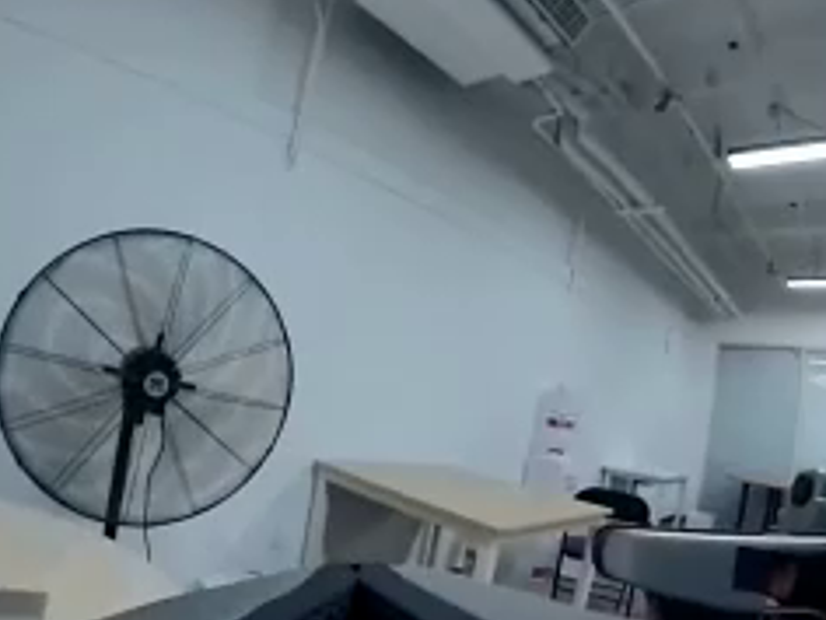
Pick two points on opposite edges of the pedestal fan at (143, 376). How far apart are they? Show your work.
Physical size: about 80.0 cm
Edge pixels: (29, 471), (258, 281)
Size in pixels = sqrt((258 - 29)^2 + (471 - 281)^2) = 298 px
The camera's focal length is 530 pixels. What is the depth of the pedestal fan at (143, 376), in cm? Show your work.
Depth = focal length * physical size / size in pixels = 530 * 80.0 / 298 = 142.3 cm
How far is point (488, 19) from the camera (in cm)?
233.7
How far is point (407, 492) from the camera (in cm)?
210.0
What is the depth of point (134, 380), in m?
1.34
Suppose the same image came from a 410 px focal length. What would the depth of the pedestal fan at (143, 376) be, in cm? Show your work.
Depth = focal length * physical size / size in pixels = 410 * 80.0 / 298 = 110.1 cm
